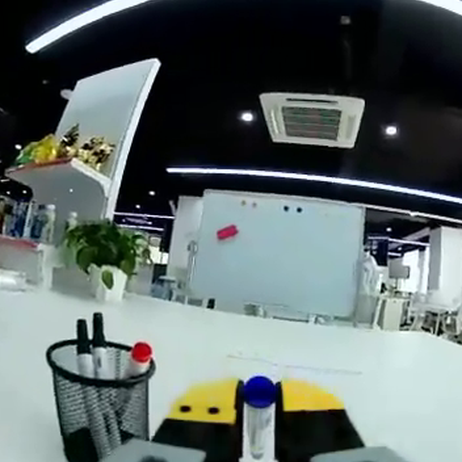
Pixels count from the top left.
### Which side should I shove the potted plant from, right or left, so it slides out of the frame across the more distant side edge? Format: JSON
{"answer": "left"}

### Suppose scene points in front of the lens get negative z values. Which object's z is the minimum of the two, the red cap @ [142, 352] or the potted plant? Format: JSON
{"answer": "the potted plant"}

